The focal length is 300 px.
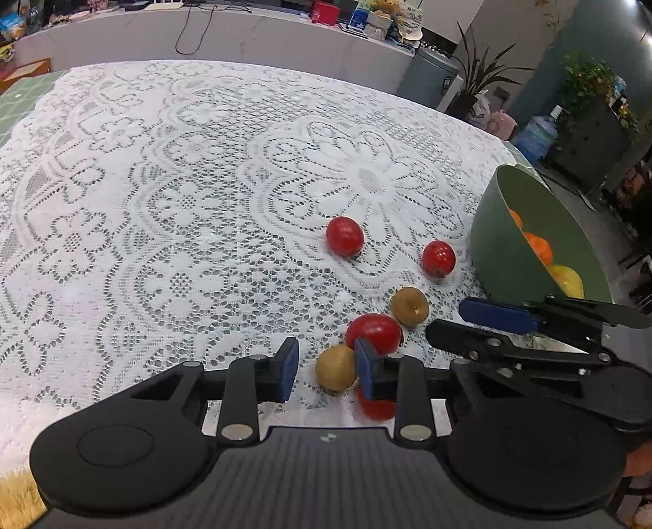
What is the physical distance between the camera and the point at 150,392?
0.075 metres

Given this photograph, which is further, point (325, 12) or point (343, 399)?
point (325, 12)

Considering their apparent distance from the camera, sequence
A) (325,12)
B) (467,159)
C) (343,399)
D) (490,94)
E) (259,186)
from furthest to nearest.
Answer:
(490,94) → (325,12) → (467,159) → (259,186) → (343,399)

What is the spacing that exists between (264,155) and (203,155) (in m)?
0.058

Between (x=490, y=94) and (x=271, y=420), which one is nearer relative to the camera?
(x=271, y=420)

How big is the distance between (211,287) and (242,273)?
0.076ft

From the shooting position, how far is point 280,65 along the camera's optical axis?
1329 mm

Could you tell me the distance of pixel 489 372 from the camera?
0.086 metres

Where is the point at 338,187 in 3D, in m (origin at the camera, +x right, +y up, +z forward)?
(0.010, 0.079, 0.278)

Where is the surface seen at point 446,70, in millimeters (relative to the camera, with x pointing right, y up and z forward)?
(612, 1040, 1226)

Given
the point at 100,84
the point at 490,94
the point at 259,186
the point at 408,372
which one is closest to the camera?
the point at 408,372

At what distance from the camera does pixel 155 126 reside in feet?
0.829

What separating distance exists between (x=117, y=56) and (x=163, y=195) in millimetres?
1637

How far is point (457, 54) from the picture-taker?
5.053 ft

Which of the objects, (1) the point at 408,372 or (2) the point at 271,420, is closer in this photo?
(1) the point at 408,372

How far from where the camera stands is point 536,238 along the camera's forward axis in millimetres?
265

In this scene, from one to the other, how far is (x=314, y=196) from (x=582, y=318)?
231 mm

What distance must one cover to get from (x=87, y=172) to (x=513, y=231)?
14.20 inches

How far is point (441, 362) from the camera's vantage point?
21.0 cm

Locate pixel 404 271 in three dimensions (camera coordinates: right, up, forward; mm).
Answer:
(63, 1, 246)

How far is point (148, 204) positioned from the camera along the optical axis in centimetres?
20.2

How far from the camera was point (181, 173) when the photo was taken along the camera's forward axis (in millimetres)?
229

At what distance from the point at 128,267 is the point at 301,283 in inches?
4.79
